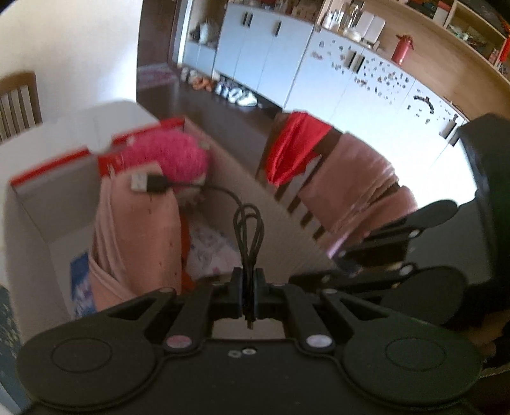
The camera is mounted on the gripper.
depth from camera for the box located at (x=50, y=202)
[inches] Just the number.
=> 7.3
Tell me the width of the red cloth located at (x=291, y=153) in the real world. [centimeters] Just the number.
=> 9.9
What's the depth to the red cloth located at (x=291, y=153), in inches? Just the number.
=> 21.9
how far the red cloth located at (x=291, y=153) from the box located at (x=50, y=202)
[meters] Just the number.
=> 0.504
